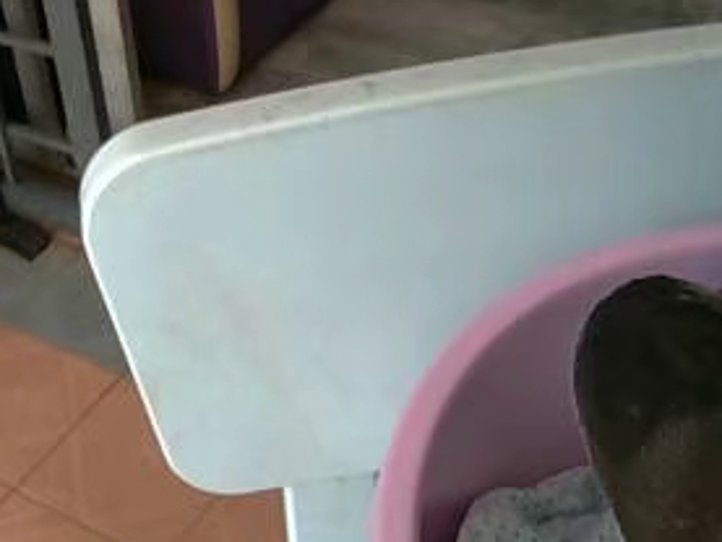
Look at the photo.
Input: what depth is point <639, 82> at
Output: Approx. 16.6 in.
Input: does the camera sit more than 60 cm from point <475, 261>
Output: No.
